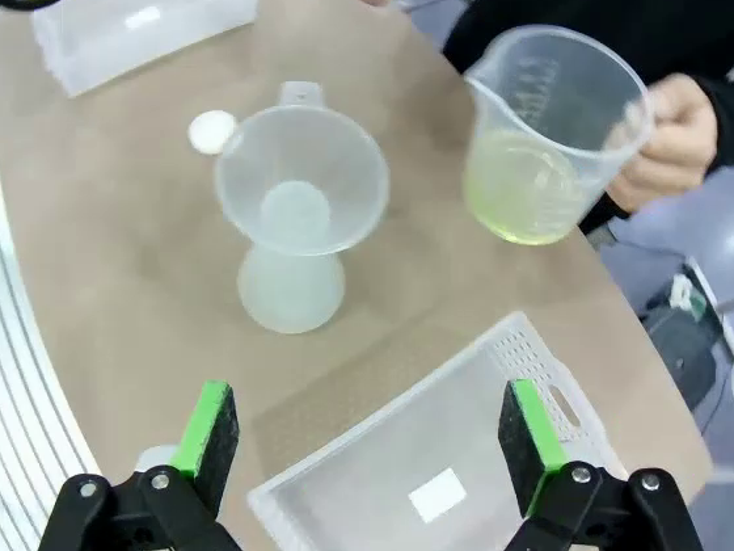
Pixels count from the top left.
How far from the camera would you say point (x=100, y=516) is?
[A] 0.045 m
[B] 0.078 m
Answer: B
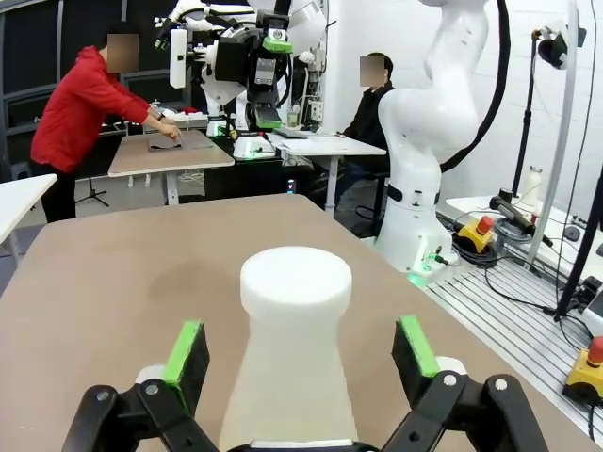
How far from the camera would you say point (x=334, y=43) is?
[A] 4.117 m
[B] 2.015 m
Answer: A
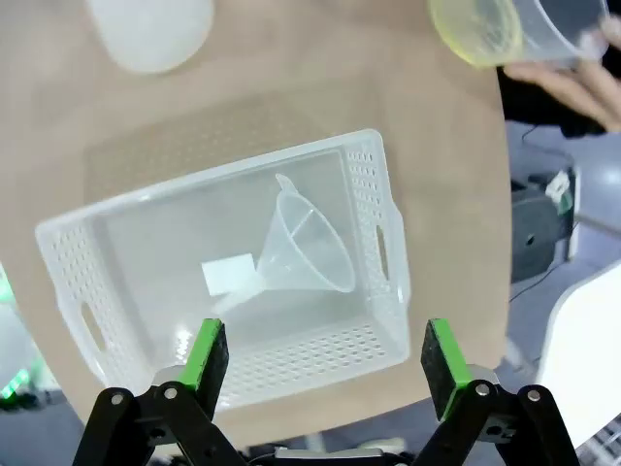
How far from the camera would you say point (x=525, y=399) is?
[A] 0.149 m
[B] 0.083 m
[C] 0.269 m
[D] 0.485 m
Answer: B
